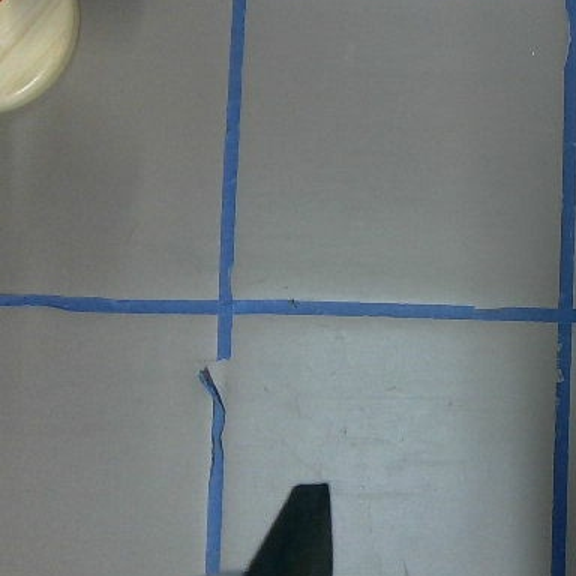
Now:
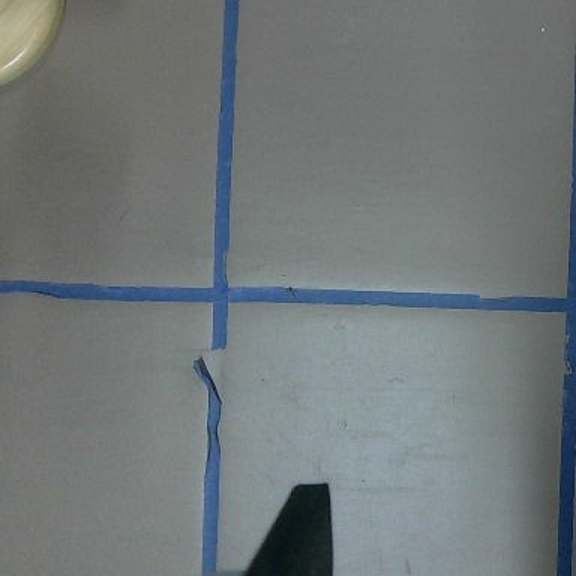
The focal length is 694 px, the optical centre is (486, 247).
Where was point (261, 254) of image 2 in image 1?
[265, 267]
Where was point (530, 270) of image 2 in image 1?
[523, 282]
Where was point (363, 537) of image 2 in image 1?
[362, 542]
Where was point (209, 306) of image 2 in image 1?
[214, 318]
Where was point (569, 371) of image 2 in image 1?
[561, 379]
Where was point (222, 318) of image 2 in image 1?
[227, 330]
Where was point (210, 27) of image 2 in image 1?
[217, 52]
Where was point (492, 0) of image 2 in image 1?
[485, 26]
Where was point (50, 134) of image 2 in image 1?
[63, 154]
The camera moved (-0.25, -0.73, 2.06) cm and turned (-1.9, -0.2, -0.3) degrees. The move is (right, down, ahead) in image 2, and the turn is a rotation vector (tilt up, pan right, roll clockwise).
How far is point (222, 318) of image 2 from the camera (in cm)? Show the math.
Same point in image 1: (227, 330)
Lens distortion: small
With the camera's turn undone = (227, 330) rotated by (1.9, 0.2, 0.3) degrees = (230, 305)
Parallax in y = 305 − 318 = -13 px
Pixels from centre = 305 − 247 = 58 px
Depth = (focal length × move down − pixels from centre × move ahead) / parallax = (694 × (-0.73) − 58 × 2.06) / (-13) = (-506.62 − 119.48) / (-13) = -626.1 / (-13) = 48.2 cm
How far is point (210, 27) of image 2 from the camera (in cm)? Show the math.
Same point in image 1: (217, 52)
Lens distortion: small
With the camera's turn undone = (217, 52) rotated by (1.9, 0.2, 0.3) degrees = (218, 26)
Parallax in x = 218 − 210 = 8 px, too small to triangulate
Estimated depth ≈ 47.7 cm
